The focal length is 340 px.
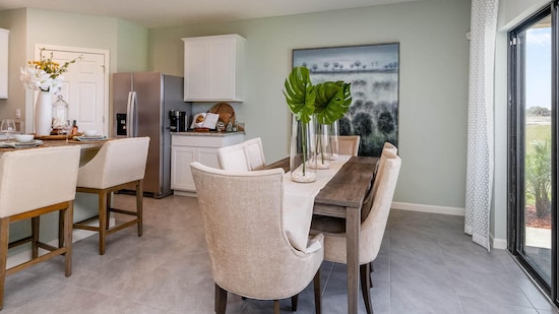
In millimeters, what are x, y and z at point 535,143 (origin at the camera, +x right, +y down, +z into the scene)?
(1905, -98, 2597)

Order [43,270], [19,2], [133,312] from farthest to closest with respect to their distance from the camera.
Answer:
[19,2], [43,270], [133,312]

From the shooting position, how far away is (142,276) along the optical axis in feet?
8.13

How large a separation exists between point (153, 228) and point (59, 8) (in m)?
3.48

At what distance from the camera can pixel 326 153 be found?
9.04 feet

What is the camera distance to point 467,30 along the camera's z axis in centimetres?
417

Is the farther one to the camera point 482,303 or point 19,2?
point 19,2

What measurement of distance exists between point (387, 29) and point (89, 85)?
14.2 ft

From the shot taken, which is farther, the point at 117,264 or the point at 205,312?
the point at 117,264

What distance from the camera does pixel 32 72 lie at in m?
2.70

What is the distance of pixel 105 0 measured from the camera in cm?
440

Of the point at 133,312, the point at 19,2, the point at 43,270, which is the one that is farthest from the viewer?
the point at 19,2

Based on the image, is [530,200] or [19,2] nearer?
[530,200]

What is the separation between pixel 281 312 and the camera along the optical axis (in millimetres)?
2033

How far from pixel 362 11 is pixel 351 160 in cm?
253

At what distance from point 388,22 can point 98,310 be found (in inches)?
173

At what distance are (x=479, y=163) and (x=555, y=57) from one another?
1.24 m

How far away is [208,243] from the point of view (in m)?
1.56

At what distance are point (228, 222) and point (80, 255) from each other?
6.87 feet

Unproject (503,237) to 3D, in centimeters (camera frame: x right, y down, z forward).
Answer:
(201, 72, 312)

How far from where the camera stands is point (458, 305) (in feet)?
7.05

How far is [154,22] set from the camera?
213 inches

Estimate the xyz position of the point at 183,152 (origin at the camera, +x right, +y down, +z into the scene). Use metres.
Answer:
(-1.42, -0.06, 5.03)
